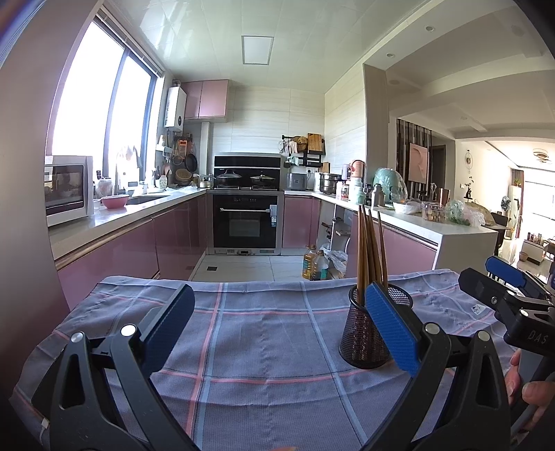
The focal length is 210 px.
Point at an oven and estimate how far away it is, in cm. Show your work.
Location: (246, 222)
Edge pixels: (208, 222), (282, 222)
Size in pixels = 282 - 208 = 74 px
Physical size: about 87.8 cm
Depth = focal length * physical size / size in pixels = 210 * 87.8 / 74 = 249.2 cm
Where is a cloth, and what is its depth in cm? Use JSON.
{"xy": [260, 347], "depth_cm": 27.3}
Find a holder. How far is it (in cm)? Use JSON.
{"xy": [364, 343], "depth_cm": 22.9}
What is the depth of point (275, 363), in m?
0.24
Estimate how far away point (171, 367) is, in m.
0.21
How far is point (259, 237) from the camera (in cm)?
255.8
